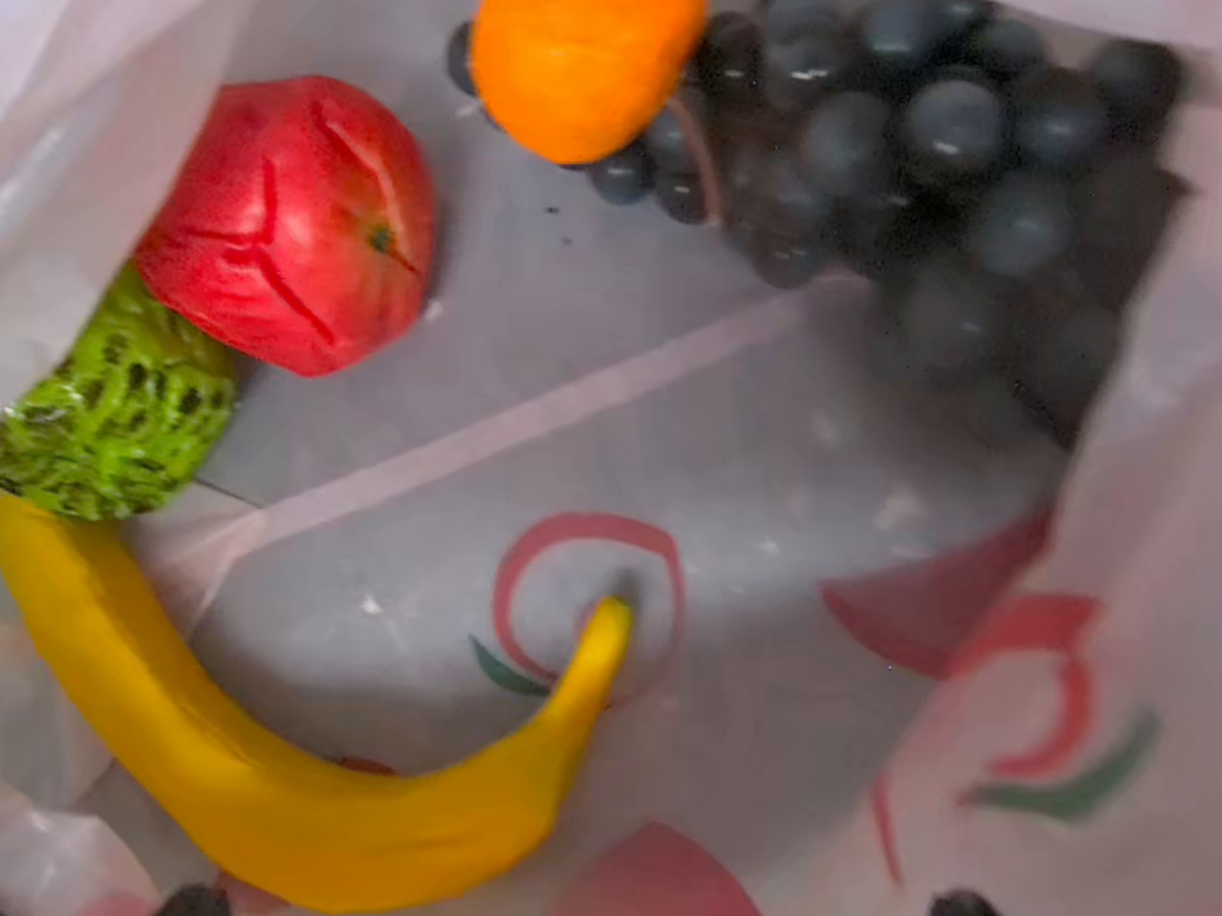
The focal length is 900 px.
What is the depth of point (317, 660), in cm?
24.6
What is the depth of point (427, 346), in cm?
25.4
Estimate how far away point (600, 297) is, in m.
0.242
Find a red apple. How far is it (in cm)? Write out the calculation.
Location: (290, 240)
Edges: (241, 350), (374, 99)
Size in the image = sqrt((374 - 241)^2 + (350 - 99)^2) = 284 px
Actual size: about 6.5 cm
Depth = focal length * actual size / size in the image = 900 * 6.5 / 284 = 20.6 cm
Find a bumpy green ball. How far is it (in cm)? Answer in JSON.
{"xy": [101, 442], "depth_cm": 22.7}
